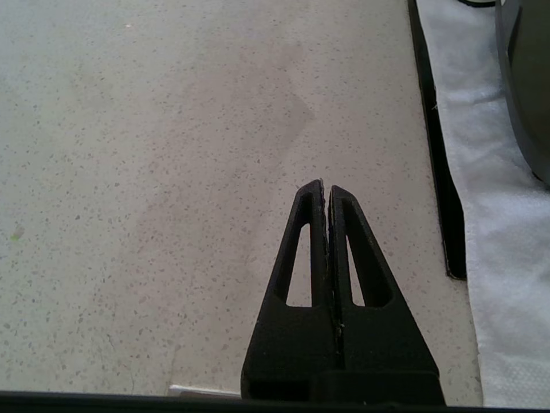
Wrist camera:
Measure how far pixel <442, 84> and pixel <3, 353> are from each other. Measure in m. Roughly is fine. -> 0.49 metres
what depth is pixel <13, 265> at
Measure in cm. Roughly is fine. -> 32 centimetres
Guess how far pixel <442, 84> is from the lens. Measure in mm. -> 416 millimetres
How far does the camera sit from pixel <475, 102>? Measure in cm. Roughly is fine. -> 39 centimetres
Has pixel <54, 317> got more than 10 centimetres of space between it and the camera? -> yes
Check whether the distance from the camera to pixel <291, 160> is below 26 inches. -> yes
